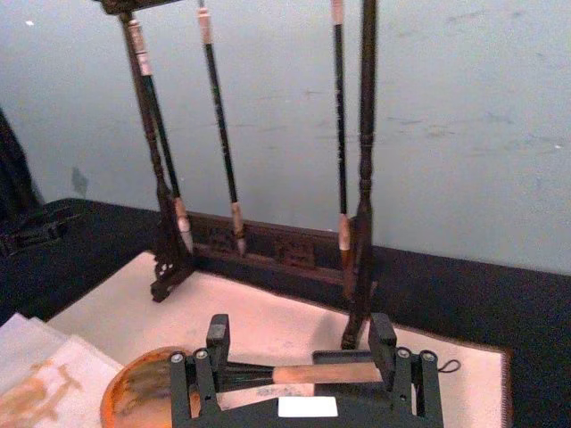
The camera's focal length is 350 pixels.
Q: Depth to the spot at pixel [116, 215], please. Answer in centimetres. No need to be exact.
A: 73 centimetres
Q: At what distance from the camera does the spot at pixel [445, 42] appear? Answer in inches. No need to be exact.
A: 15 inches
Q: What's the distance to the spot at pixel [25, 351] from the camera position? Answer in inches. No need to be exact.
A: 15 inches
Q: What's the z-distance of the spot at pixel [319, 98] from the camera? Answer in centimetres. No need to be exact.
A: 47 centimetres
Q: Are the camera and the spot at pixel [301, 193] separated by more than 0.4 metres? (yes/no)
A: yes
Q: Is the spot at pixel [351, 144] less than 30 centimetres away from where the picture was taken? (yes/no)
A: no
